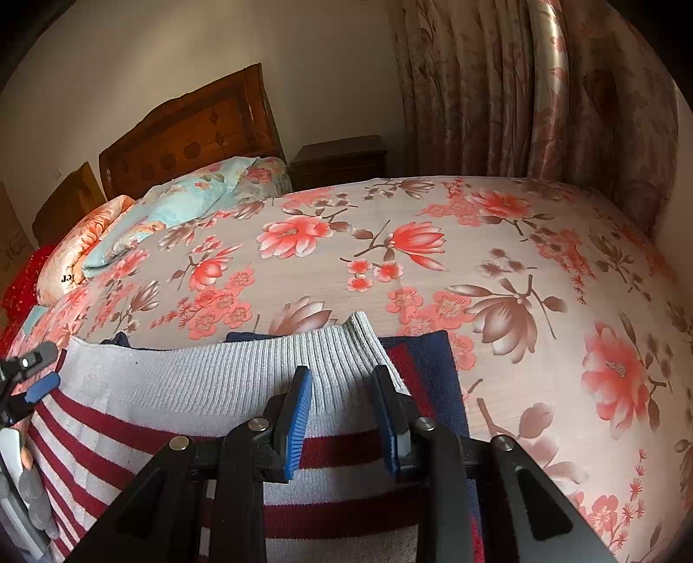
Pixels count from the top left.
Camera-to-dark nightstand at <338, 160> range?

120.8 cm

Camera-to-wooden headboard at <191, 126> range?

117.0 cm

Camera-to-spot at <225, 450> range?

6.3 cm

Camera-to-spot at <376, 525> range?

7.9 cm

